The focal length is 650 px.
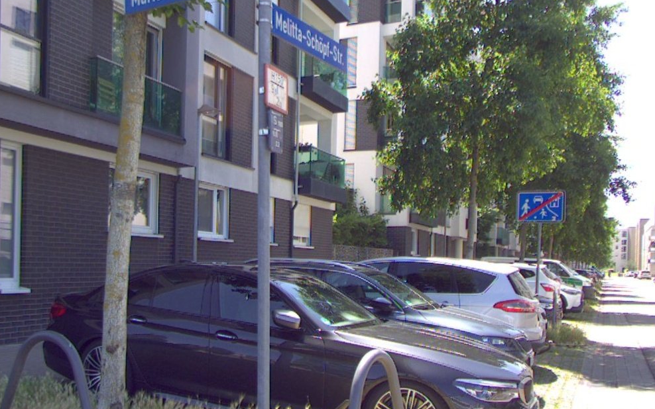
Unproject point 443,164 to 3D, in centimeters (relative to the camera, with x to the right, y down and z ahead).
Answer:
(255, -85, 1523)

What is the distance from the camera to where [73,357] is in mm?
6124

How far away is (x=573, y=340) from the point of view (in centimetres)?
1366

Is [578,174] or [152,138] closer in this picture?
[152,138]

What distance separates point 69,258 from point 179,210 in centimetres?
340

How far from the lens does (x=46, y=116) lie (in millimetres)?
9602

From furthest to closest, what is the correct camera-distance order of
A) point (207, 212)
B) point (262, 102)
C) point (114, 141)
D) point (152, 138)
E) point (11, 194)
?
point (207, 212) → point (152, 138) → point (11, 194) → point (114, 141) → point (262, 102)

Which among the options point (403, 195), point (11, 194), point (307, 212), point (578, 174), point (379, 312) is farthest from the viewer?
point (578, 174)

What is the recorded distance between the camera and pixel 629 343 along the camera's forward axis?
13.5 metres

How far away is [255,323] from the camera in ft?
10.3

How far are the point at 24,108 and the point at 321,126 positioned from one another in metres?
13.4

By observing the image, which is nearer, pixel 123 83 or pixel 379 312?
pixel 123 83

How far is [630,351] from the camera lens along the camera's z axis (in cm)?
1223

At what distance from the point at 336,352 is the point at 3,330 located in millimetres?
6558

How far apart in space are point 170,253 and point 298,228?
6821 mm

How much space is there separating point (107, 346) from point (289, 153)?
15148 mm

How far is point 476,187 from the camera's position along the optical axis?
57.4ft

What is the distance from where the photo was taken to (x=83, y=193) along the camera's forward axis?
36.6 ft

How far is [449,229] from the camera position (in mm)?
39293

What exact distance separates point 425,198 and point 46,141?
387 inches

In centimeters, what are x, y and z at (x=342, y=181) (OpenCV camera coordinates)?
(63, -101, 3100)

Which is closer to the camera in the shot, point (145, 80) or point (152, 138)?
point (145, 80)

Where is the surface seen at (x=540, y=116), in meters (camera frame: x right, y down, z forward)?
(4.10, -1.62, 13.51)
